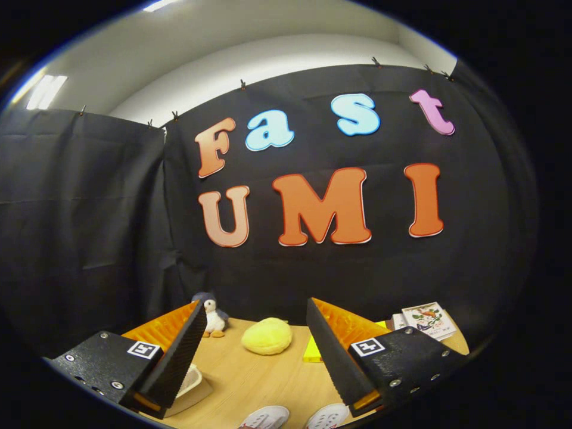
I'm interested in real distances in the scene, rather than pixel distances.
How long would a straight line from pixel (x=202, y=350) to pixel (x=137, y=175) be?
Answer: 42.8 inches
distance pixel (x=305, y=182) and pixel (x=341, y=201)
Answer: 6.5 inches
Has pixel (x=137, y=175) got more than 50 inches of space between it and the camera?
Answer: no
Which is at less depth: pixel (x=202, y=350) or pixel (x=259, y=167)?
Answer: pixel (x=202, y=350)
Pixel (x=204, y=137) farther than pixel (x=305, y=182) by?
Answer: 7.9 inches
